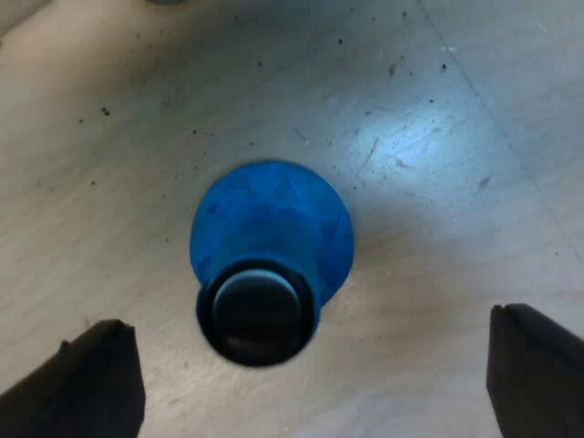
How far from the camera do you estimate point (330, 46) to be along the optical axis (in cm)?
16.9

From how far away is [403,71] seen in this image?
171mm

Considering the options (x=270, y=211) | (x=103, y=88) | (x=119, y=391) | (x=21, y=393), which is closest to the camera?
(x=21, y=393)

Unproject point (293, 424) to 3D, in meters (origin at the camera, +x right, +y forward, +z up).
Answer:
(-0.002, 0.194, -0.067)

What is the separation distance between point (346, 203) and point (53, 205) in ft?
0.306

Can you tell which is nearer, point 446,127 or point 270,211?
point 270,211

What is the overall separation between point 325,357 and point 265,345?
8.0cm

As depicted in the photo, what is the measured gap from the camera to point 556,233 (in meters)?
0.182

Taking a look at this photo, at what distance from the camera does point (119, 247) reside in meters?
0.180

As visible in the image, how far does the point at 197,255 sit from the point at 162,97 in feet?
0.165

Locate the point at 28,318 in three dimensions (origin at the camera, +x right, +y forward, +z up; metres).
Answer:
(-0.089, 0.184, -0.028)

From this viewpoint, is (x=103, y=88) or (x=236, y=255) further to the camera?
(x=103, y=88)

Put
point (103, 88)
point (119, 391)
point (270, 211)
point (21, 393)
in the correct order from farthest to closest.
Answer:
point (103, 88), point (270, 211), point (119, 391), point (21, 393)

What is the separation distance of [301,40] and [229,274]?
0.295ft

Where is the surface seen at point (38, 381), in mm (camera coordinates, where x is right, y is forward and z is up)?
(-42, 90, -24)

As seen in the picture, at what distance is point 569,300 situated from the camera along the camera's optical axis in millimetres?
186

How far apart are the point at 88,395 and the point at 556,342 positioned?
81mm

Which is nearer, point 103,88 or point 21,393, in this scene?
point 21,393

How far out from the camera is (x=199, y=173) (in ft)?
0.577

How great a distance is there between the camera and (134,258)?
0.181 meters

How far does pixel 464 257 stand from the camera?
18.3cm

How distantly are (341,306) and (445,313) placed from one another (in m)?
0.035

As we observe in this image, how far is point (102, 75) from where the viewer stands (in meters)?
0.170
